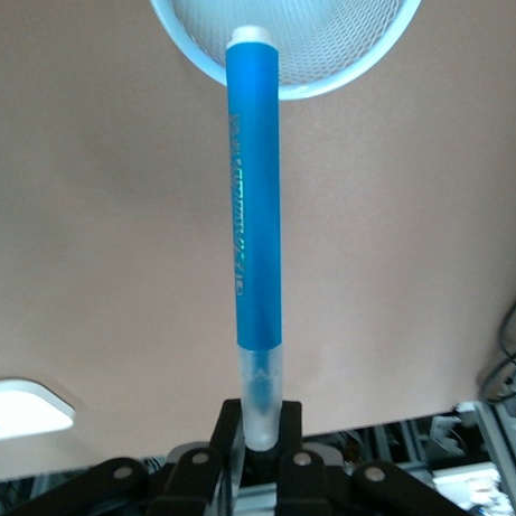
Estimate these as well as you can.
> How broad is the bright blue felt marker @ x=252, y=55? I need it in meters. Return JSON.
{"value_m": 0.014}
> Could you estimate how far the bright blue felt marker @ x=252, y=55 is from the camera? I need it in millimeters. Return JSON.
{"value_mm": 112}
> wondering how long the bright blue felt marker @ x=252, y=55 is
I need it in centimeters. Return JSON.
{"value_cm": 12.9}
